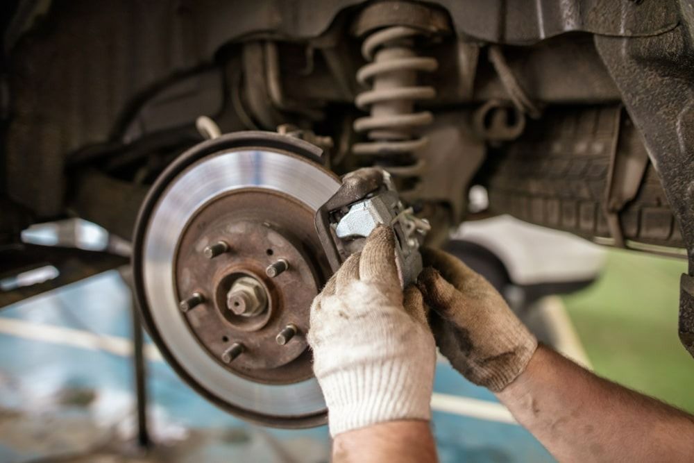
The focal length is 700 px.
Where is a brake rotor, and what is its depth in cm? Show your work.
Position in the image: (237, 273)
Endpoints: (229, 136), (248, 419)
Apparent size = √((248 − 229)² + (419 − 136)²) = 284 px
Actual size ≈ 31.6 cm
Distance from the camera = focal length × actual size / apparent size = 700 × 31.6 / 284 = 77.9 cm
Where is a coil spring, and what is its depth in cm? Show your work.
Position in the image: (393, 100)
Endpoints: (392, 27), (395, 175)
Apparent size = √((395 − 392)² + (175 − 27)²) = 148 px
Actual size ≈ 17.8 cm
Distance from the camera = focal length × actual size / apparent size = 700 × 17.8 / 148 = 84.2 cm
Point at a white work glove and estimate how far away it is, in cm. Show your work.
Position in the image: (373, 341)
Endpoints: (368, 237), (377, 422)
Apparent size = √((377 − 368)² + (422 − 237)²) = 185 px
Actual size ≈ 16.6 cm
Distance from the camera = focal length × actual size / apparent size = 700 × 16.6 / 185 = 62.8 cm
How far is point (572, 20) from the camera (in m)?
0.734
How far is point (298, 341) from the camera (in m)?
0.749
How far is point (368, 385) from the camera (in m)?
0.613
